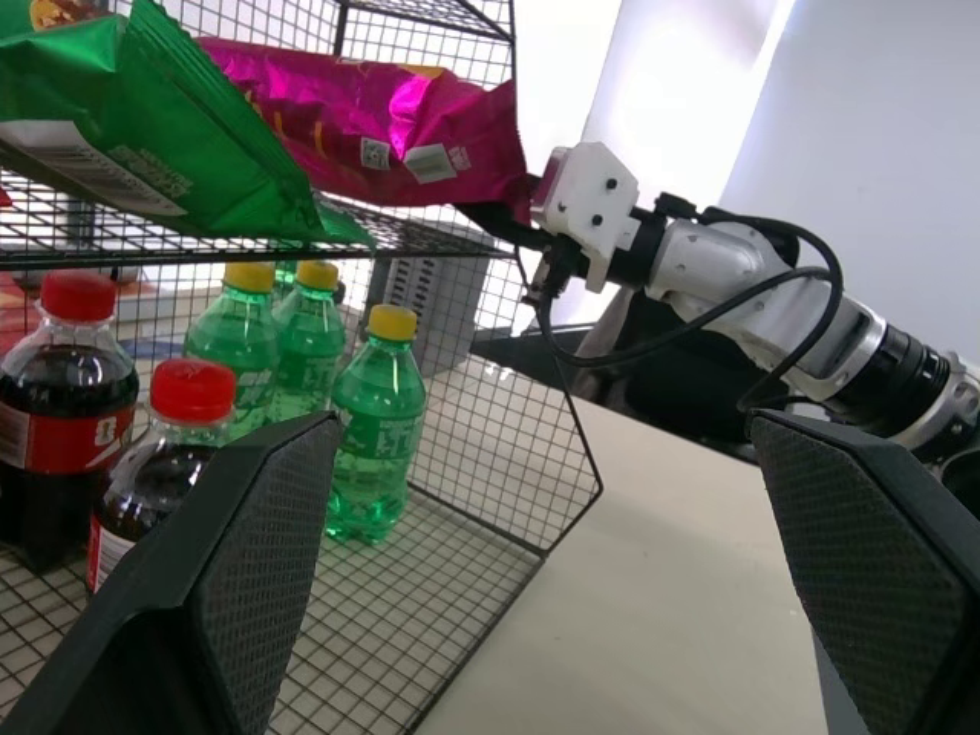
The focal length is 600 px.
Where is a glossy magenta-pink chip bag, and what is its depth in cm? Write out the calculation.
Pixel: (383, 133)
Endpoints: (355, 196), (372, 63)
Apparent span = sqrt((372 - 355)^2 + (196 - 63)^2) = 134 px
Real span: about 6.3 cm
Distance = focal length * real span / apparent span = 600 * 6.3 / 134 = 28.2 cm
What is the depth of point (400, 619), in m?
0.350
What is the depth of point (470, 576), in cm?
40.5
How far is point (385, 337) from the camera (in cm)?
36.1
